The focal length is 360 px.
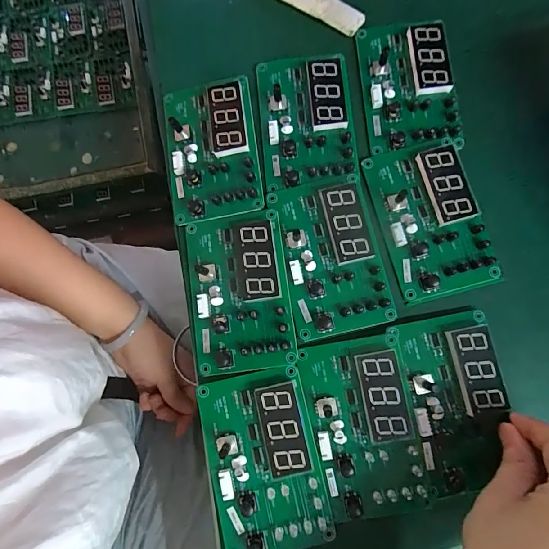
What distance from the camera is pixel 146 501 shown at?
40.7cm

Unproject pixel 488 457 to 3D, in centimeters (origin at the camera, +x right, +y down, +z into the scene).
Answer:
(15.0, 12.8, 25.0)

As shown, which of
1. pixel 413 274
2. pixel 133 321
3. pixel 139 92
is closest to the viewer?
pixel 413 274

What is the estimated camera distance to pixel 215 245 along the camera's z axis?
0.937 ft

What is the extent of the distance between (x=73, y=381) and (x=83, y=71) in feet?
2.292

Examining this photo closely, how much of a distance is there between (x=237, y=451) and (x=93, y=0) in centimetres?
90.4

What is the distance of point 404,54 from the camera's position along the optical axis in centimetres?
31.6

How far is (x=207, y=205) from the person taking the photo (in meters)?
0.291

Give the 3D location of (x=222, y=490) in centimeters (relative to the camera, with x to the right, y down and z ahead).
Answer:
(-3.6, 14.9, 24.7)

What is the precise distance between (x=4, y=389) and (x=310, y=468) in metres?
0.202

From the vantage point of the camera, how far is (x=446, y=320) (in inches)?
10.51

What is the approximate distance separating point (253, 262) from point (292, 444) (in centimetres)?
13.2

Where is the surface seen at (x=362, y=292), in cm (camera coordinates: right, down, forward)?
(6.8, 1.4, 27.4)

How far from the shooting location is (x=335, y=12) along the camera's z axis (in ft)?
1.039

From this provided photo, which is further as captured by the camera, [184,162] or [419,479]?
[184,162]

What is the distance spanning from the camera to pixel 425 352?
26.4cm

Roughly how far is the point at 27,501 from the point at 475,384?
31.0 cm

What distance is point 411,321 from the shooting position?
10.53 inches

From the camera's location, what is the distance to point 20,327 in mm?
248

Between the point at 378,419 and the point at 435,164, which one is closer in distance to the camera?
the point at 378,419

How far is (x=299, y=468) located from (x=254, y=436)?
0.122 feet

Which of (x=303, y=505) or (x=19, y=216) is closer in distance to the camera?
(x=303, y=505)

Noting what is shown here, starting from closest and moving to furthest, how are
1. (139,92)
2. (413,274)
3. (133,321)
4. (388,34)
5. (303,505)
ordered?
(303,505), (413,274), (388,34), (133,321), (139,92)
